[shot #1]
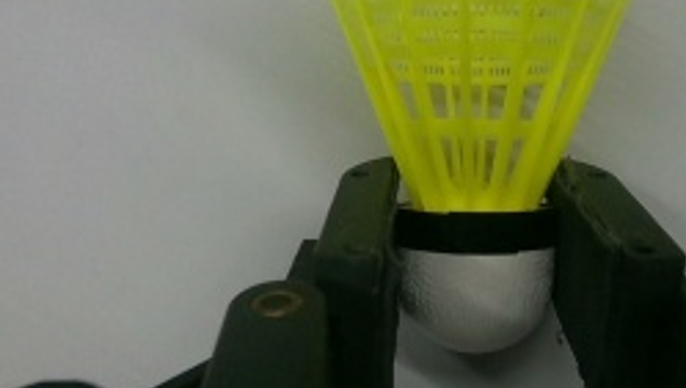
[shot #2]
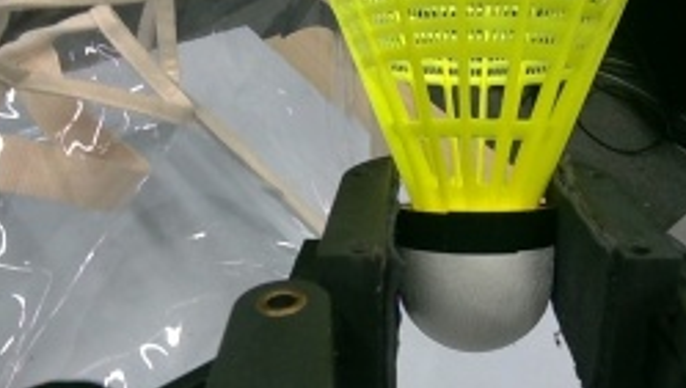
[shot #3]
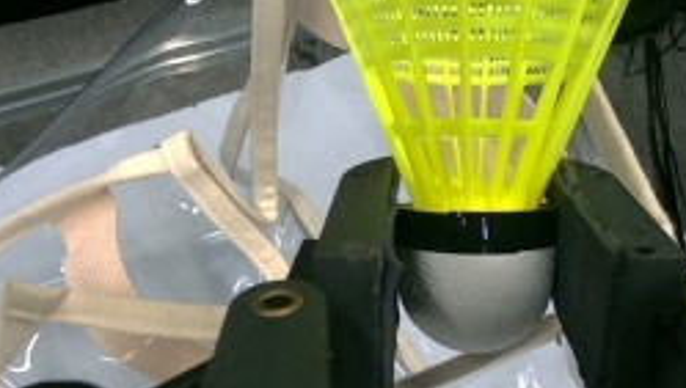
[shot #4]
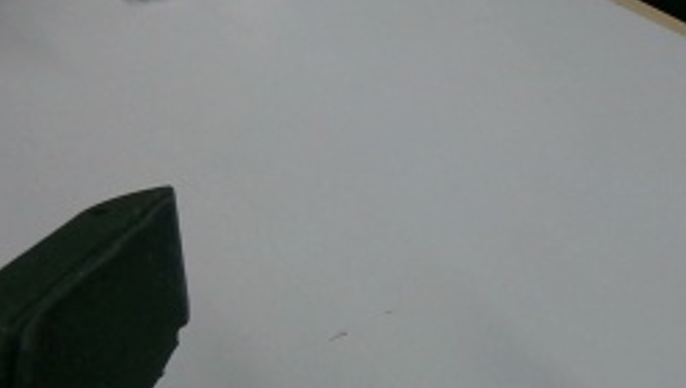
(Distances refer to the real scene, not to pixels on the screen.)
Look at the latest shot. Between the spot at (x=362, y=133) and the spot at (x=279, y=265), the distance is 88 mm.
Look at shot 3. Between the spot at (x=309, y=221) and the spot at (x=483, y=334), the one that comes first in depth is the spot at (x=483, y=334).
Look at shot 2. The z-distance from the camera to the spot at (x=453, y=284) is 88 mm.
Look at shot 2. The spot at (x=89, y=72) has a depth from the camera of 345 mm.
